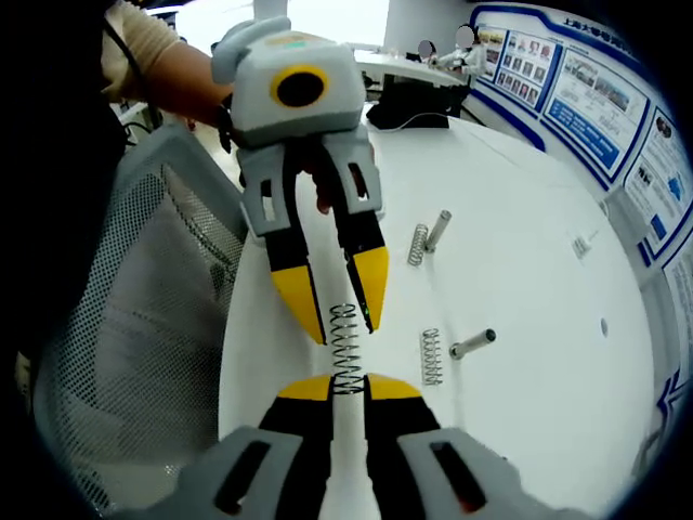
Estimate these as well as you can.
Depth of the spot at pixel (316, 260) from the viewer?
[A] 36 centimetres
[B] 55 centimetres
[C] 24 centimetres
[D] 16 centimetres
C
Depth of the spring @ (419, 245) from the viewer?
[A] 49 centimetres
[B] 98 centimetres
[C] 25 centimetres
C
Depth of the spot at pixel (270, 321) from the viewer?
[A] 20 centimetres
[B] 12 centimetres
A
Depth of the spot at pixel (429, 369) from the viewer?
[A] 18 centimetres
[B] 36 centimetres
A
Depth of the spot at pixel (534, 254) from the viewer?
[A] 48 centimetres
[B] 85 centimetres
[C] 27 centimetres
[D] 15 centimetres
C
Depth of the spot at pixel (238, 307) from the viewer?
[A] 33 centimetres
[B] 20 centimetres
B
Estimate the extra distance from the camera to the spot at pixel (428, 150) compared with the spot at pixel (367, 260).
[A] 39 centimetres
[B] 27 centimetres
B
